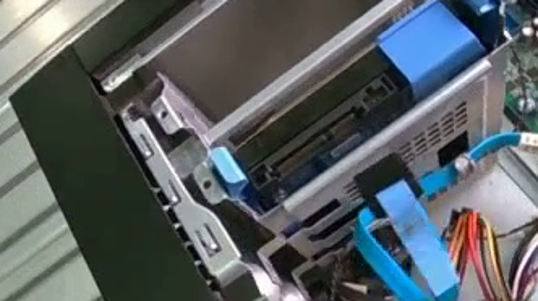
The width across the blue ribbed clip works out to 2.7 cm.
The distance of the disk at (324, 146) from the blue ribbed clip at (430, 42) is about 5.2 cm.
